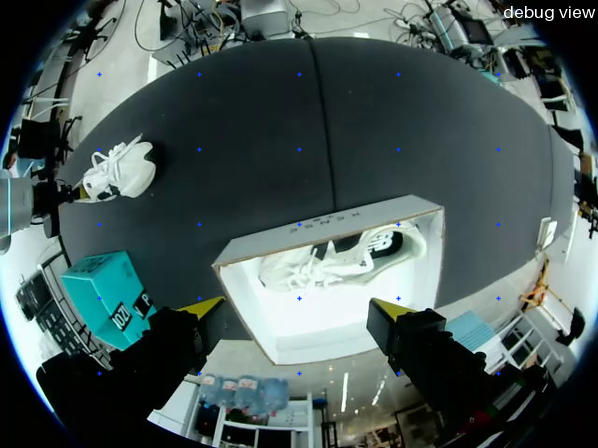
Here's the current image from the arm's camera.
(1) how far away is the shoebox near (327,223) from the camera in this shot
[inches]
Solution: About 12.5 inches.
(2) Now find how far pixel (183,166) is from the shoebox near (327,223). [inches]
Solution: About 11.7 inches.
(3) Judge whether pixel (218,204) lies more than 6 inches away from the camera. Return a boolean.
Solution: True
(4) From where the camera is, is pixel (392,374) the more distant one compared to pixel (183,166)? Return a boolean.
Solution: True
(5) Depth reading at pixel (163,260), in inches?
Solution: About 15.7 inches.
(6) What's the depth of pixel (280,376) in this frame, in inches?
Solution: About 69.2 inches.
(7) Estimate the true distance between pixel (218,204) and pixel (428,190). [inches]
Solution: About 16.7 inches.
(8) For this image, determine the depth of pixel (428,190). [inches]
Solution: About 13.4 inches.
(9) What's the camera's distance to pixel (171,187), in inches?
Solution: About 13.4 inches.
